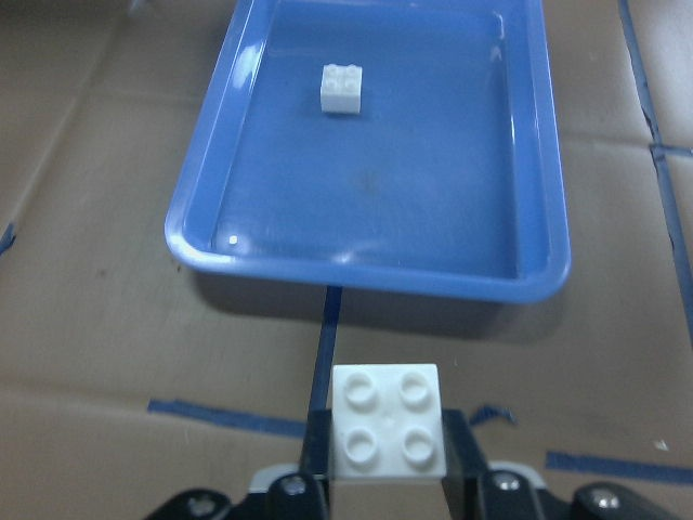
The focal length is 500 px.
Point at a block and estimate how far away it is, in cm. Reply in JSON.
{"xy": [386, 405], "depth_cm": 14.7}
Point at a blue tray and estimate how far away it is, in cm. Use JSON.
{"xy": [427, 194], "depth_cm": 37.9}
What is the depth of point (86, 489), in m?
0.282
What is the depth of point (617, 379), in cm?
31.1
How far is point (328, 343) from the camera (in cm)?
32.1
